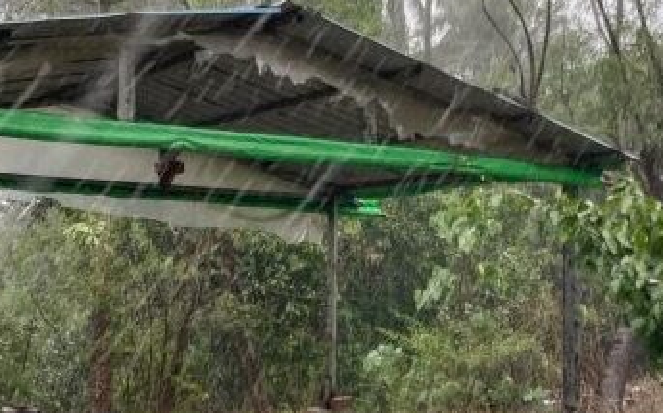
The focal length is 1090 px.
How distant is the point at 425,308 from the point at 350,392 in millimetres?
1662

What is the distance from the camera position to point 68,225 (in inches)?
481

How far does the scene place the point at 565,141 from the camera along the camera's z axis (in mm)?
8492

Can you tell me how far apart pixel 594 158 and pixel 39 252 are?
7671 mm

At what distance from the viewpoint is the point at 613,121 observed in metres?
14.9

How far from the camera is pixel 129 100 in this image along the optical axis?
6.68 m

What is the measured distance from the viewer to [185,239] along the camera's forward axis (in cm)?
1364

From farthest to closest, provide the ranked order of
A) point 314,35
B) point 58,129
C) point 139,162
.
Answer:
point 139,162, point 314,35, point 58,129

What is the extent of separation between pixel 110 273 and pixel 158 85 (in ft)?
13.5

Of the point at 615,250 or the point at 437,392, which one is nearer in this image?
the point at 615,250

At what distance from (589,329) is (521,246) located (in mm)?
1461

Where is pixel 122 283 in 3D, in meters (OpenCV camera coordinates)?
(-2.31, 0.84, 12.23)

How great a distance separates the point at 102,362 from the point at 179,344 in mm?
2231

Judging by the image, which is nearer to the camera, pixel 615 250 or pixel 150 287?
pixel 615 250

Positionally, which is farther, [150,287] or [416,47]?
[416,47]

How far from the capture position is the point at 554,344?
14.1 metres

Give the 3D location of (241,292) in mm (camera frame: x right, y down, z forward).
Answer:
(-1172, 1117, 14390)

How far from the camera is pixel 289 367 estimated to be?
14.8 m

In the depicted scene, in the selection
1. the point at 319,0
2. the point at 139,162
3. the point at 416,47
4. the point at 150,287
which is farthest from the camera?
the point at 416,47

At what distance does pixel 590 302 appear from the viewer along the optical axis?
14.7 meters

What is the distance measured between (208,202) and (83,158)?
5.10 feet

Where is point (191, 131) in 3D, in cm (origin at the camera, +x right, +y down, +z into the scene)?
(-83, -45, 652)

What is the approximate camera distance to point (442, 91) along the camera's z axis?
7.86 m
